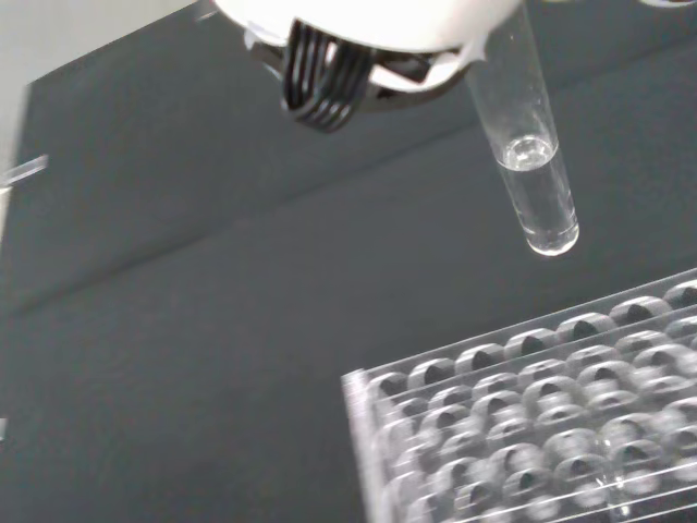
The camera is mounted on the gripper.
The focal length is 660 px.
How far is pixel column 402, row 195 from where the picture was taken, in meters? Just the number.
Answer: 0.469
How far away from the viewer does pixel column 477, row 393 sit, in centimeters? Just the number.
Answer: 37.1
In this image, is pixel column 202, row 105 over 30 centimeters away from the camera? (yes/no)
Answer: yes
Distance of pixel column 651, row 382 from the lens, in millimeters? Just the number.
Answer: 340
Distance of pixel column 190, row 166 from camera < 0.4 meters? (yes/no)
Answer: no
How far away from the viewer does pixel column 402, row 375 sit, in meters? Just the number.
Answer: 0.393
